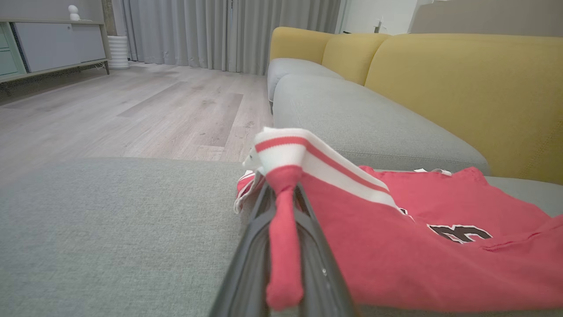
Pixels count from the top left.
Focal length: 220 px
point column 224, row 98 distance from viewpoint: 1980 mm
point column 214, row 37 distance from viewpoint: 3084 mm
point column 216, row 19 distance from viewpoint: 2971 mm
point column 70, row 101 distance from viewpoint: 1469 mm
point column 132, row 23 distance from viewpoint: 2895 mm
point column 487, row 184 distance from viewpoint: 345 mm
